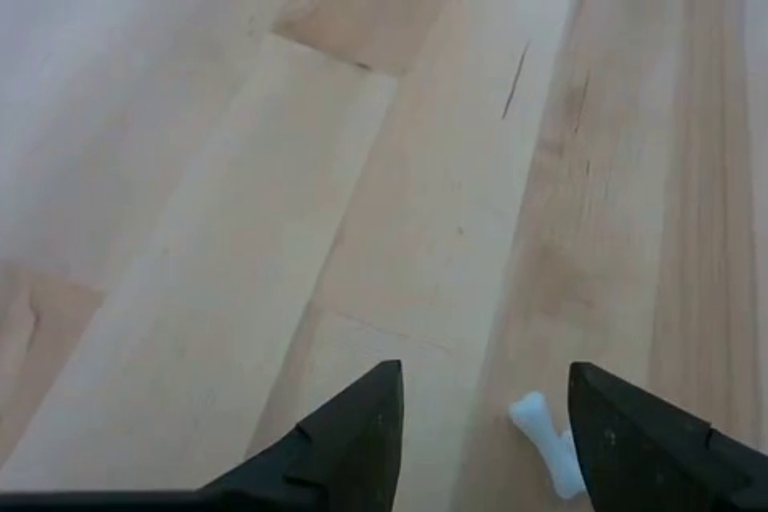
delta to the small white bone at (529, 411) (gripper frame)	1.2 cm right; 1.5 cm down; 1.3 cm forward
